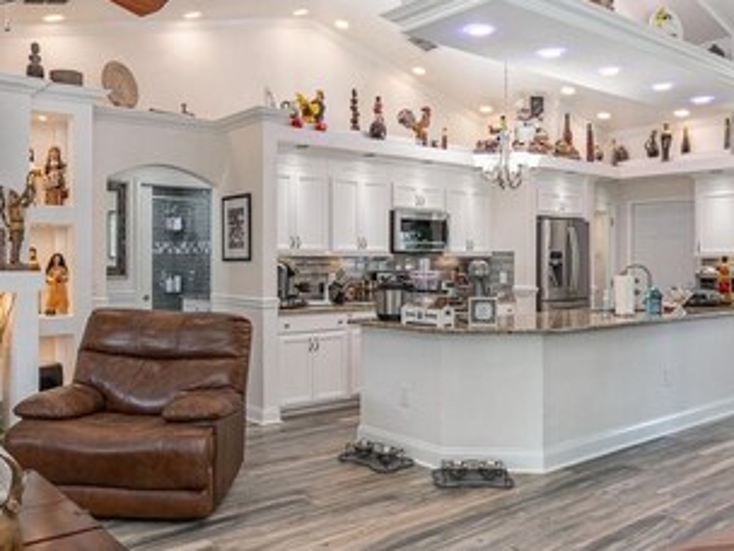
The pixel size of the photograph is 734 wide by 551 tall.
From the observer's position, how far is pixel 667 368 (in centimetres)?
559

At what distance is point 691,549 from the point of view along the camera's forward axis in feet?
3.08

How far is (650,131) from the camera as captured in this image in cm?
886

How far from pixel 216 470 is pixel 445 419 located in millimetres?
1602

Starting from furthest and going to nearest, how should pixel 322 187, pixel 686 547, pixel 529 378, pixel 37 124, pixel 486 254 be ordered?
pixel 486 254 → pixel 322 187 → pixel 37 124 → pixel 529 378 → pixel 686 547

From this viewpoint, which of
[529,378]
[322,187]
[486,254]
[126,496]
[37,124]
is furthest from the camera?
[486,254]

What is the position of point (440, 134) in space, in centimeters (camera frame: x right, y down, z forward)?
(84, -161, 812)

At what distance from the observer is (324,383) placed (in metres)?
6.43

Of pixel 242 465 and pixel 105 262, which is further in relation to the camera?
pixel 105 262

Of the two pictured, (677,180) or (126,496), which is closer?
(126,496)

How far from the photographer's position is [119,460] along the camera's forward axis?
3525 millimetres

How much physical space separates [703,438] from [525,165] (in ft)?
8.02

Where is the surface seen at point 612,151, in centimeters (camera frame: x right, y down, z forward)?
(316, -161, 923)

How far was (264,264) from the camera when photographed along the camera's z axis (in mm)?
5995

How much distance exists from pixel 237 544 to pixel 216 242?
3.63m

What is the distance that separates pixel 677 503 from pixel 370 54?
5202 mm

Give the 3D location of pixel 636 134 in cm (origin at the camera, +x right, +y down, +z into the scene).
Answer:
(340, -179, 904)

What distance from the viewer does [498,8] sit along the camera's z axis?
351 centimetres

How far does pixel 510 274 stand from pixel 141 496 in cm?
560

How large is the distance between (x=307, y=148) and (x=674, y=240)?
5.20m

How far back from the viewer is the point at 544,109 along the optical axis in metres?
8.22

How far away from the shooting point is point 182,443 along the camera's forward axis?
352 cm

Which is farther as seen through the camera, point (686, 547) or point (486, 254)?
point (486, 254)
